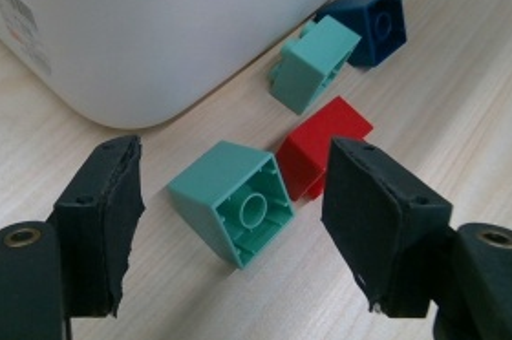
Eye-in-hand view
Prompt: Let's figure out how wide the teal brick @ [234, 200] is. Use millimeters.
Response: About 41 mm across.

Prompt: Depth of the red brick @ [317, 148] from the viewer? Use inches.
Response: Its depth is about 5.7 in.

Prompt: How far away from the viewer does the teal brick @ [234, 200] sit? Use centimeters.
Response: 14.2 cm or so.

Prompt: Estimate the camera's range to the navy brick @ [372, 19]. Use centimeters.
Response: Estimated at 19.7 cm.

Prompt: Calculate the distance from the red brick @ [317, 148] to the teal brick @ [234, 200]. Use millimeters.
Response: Just about 36 mm.

